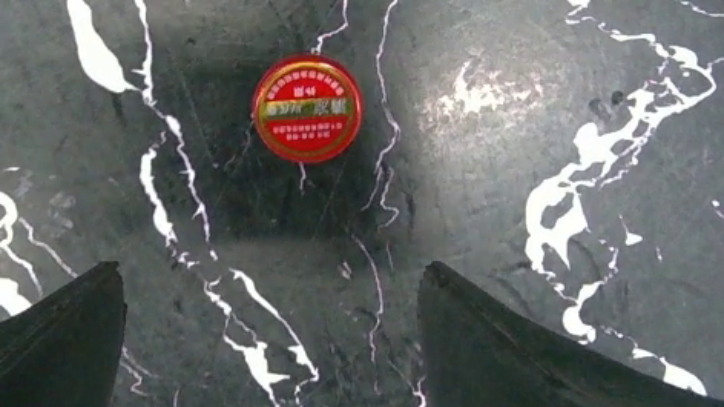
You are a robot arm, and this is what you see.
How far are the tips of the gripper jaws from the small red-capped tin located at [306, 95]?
1.6 in
